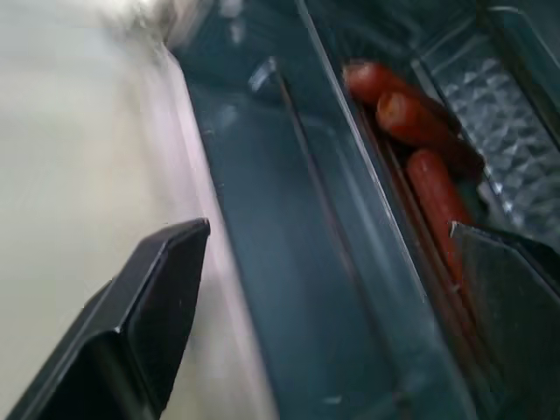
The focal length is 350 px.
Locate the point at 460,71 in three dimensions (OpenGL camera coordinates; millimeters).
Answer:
(147, 110, -273)

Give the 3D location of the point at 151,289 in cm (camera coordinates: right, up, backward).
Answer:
(-2.4, -1.5, -6.6)

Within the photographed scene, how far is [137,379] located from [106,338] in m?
0.01

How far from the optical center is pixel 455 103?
28.0 cm

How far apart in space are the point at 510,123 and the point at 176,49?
0.788 ft

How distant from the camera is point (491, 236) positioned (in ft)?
0.27

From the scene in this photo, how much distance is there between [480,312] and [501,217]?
0.22 metres

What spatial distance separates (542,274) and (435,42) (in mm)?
266

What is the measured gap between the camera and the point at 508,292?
0.07 m

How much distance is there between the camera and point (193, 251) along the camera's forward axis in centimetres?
8.7

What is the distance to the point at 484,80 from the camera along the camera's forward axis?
0.861ft

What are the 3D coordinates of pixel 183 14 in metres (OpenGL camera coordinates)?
(-0.050, 0.105, -0.185)

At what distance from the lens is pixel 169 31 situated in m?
0.19

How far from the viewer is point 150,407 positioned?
0.07 meters

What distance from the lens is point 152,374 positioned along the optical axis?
0.07m

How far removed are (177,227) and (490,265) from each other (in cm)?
7.5

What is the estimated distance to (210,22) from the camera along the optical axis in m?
0.19
